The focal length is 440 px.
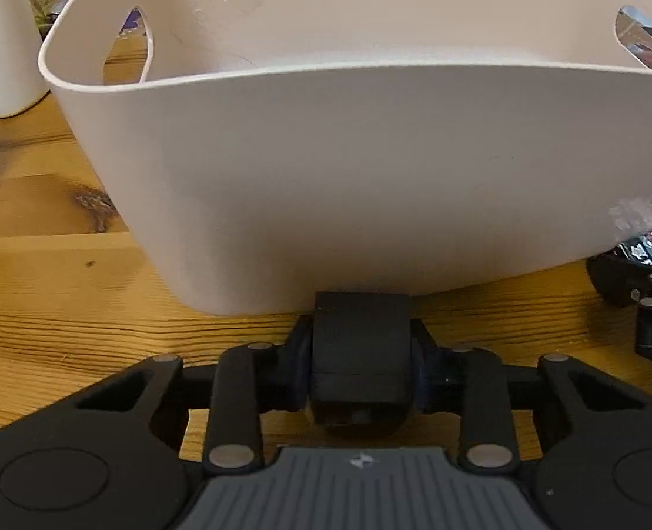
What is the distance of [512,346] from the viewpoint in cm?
17.2

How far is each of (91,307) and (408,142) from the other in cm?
16.3

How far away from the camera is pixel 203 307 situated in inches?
6.42

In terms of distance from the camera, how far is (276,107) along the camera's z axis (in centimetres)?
8.1

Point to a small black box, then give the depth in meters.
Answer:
(361, 350), 0.123 meters

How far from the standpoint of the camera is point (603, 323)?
6.88 inches

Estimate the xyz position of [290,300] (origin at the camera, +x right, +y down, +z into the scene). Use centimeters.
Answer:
(-1.3, 1.3, 16.0)

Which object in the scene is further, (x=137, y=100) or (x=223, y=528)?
(x=137, y=100)

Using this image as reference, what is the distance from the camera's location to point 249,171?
0.316 feet

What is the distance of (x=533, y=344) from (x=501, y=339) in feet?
0.050

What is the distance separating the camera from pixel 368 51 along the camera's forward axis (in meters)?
0.275

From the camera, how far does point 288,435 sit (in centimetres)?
14.8

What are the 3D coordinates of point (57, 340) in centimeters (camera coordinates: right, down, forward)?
(-12.3, 3.7, 17.3)

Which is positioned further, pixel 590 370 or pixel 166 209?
pixel 166 209

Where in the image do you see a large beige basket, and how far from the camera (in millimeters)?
(420, 167), 102 millimeters

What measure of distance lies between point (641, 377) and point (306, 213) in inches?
6.63

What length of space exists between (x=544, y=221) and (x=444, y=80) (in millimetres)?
79

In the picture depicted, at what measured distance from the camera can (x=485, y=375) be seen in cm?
8.9

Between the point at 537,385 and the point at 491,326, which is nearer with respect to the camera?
the point at 537,385
